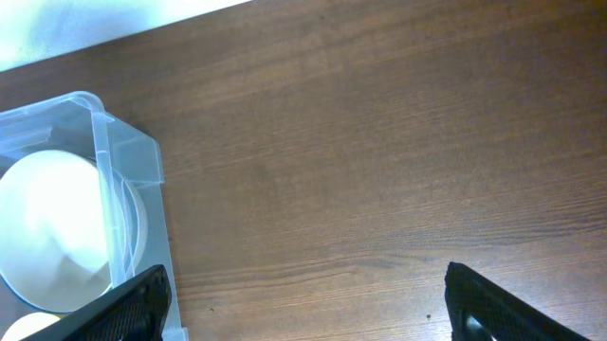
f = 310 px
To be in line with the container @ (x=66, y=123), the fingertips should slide 28.5 cm to the left.
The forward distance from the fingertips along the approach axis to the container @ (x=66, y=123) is 28.5 cm.
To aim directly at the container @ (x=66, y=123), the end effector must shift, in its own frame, down.
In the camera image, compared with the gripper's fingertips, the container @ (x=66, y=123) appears higher.
